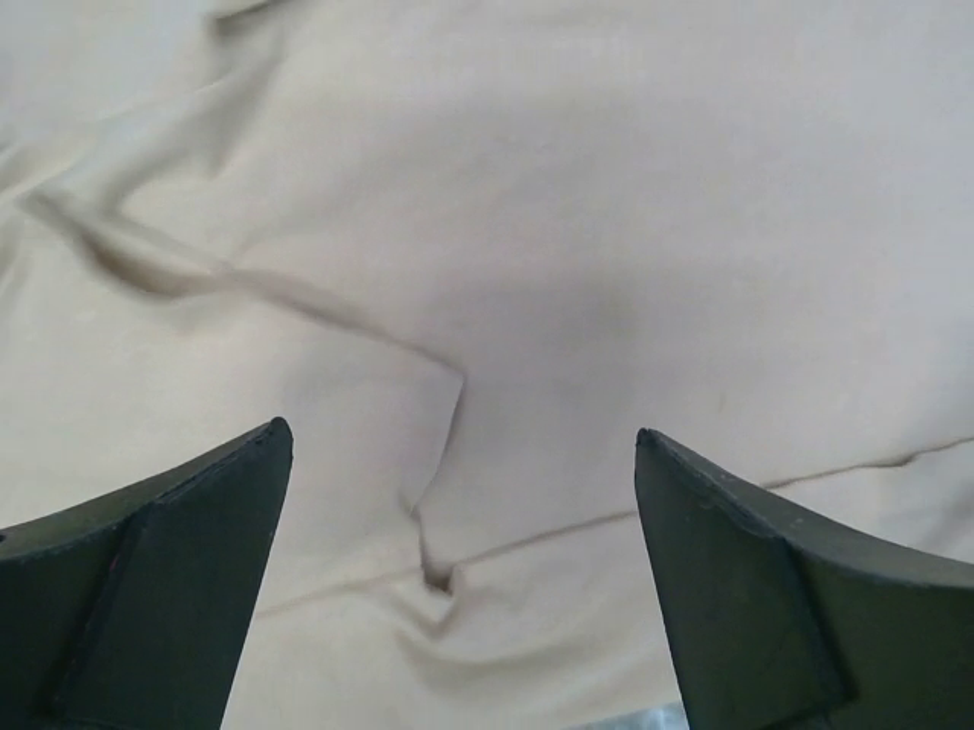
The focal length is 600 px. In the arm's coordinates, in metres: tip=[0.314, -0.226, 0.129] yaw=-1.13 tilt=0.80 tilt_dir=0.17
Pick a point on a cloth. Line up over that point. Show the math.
Cloth: pixel (475, 239)
Going straight down, the gripper lands at: (403, 378)
Offset right in the picture ≈ 0.030 m
Offset up in the picture ≈ 0.060 m
Picture right, in the arm's axes = (cos(yaw), sin(yaw)) = (cos(-1.13), sin(-1.13)) = (0.427, -0.904)
Picture up, in the arm's axes = (-sin(yaw), cos(yaw)) = (0.904, 0.427)
Move = offset right × picture right + offset up × picture up = 0.030 × (0.427, -0.904) + 0.060 × (0.904, 0.427) = (0.067, -0.002) m
New position = tip + move = (0.314, -0.226) + (0.067, -0.002) = (0.381, -0.228) m
Length of the move = √(0.067² + (-0.002)²) = 0.067 m
Lined up before moving (within 0.02 m)? 0.067 ≥ 0.02, so no
